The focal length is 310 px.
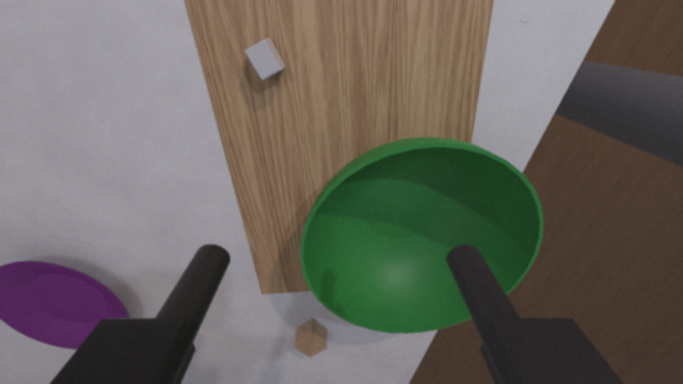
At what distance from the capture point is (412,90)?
267mm

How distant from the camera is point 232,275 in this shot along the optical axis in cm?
36.8

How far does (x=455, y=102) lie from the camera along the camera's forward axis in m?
0.27

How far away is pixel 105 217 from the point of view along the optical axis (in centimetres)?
32.2

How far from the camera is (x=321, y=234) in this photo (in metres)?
0.29

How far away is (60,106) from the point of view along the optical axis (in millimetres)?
266

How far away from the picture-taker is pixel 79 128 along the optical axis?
27.6 centimetres

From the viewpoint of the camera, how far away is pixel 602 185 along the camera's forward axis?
1389mm

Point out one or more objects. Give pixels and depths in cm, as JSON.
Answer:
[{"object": "cube", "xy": [311, 338], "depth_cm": 38.5}, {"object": "block", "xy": [265, 59], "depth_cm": 22.9}, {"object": "plate", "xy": [54, 302], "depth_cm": 37.5}, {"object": "bowl", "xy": [413, 229], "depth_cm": 33.7}]

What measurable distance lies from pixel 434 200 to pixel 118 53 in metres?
0.31

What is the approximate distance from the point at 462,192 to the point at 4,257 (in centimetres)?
50.5

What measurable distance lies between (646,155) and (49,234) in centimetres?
191.7

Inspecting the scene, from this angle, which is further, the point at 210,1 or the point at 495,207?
the point at 495,207

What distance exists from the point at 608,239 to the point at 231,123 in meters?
1.95

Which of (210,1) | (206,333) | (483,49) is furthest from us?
(206,333)

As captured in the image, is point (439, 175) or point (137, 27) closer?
point (137, 27)

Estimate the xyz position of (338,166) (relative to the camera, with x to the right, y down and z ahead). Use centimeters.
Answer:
(-0.3, -2.5, 30.1)

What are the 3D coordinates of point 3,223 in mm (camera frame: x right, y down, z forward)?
(-355, 33, 322)
